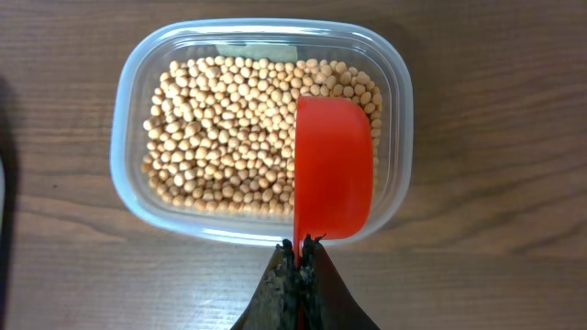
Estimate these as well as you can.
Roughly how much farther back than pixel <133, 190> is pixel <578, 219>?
4.6 cm
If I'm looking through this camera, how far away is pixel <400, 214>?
21.7 cm
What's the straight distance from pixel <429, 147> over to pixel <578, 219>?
11.2 cm
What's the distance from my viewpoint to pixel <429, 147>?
21.9 cm
